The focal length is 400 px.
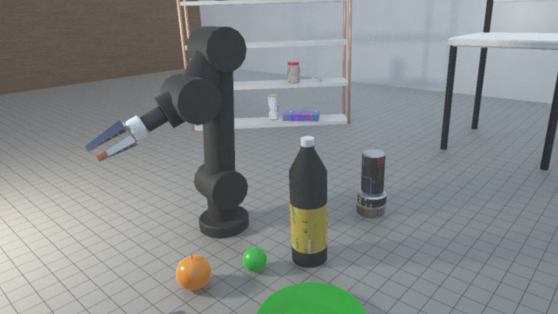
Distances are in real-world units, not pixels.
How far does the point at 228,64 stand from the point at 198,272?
485 millimetres

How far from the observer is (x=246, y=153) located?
1.738m

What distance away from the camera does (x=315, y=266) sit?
0.955m

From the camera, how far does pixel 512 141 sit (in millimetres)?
1743

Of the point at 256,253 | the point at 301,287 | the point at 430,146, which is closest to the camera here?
the point at 301,287

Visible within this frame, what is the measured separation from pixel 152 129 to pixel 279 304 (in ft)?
1.574

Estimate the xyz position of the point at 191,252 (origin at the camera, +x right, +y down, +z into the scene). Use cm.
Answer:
(-22.5, 24.6, 104.4)

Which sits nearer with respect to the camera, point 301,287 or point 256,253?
point 301,287

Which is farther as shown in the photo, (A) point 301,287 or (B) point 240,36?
(B) point 240,36

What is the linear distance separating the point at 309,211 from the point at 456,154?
0.987 metres

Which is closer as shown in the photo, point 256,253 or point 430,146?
point 256,253

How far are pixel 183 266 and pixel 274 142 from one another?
41.31 inches

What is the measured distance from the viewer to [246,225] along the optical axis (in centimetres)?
113.3

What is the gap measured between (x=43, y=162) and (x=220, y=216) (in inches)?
41.79

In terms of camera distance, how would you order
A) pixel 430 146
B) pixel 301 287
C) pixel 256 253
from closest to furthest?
pixel 301 287, pixel 256 253, pixel 430 146

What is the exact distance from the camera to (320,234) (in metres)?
0.931

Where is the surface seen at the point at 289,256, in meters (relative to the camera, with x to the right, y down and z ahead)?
(0.026, 0.250, 1.002)

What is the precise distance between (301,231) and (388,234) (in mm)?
291

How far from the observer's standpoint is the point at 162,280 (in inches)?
37.09

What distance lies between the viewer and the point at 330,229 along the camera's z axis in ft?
3.655

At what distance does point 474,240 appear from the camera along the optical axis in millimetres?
1025

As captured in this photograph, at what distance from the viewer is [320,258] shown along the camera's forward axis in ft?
3.129

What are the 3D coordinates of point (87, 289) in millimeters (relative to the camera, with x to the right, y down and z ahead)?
(-431, 298, 927)
